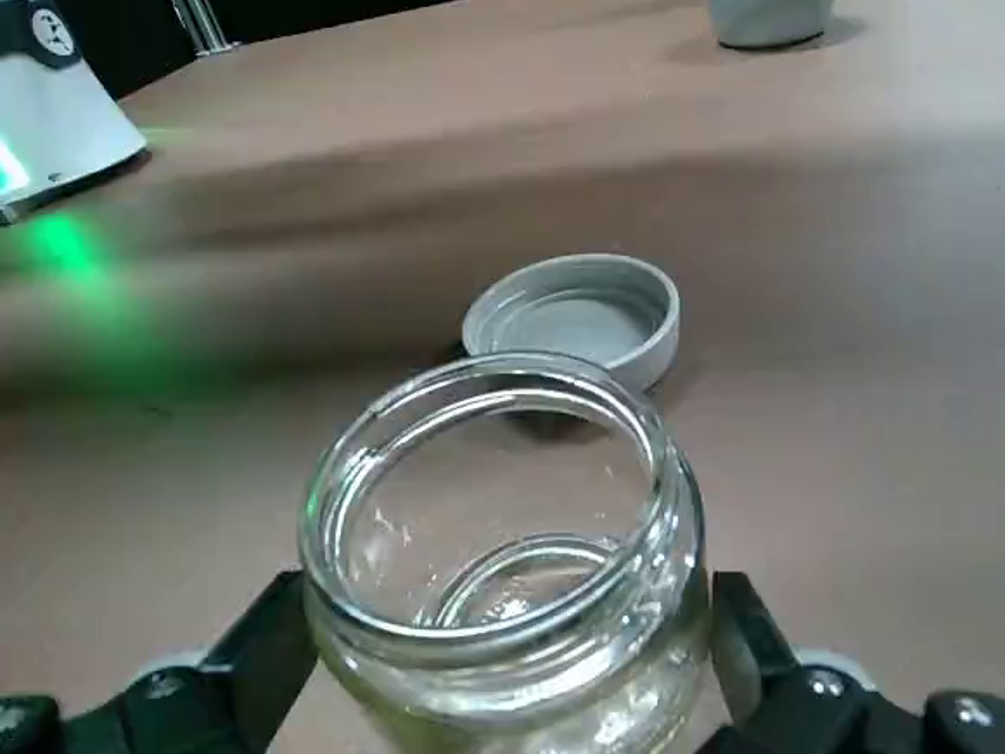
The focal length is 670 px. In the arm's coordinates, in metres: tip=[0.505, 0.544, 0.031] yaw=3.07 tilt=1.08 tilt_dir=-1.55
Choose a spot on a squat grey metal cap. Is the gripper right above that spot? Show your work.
Squat grey metal cap: at (601, 308)
Where the gripper would land: (544, 648)
Offset right in the picture ≈ 0.024 m
Offset up in the picture ≈ 0.141 m
Picture right, in the arm's axes = (cos(yaw), sin(yaw)) = (cos(3.07), sin(3.07)) = (-0.997, 0.072)
Picture up, in the arm's axes = (-sin(yaw), cos(yaw)) = (-0.072, -0.997)
Move = offset right * picture right + offset up * picture up = 0.024 * (-0.997, 0.072) + 0.141 * (-0.072, -0.997) = (-0.034, -0.139) m
New position = tip + move = (0.505, 0.544) + (-0.034, -0.139) = (0.471, 0.405) m
Length of the move = sqrt((-0.034)^2 + (-0.139)^2) = 0.143 m
Lined up (within 0.02 m)? 0.143 >= 0.02, so no
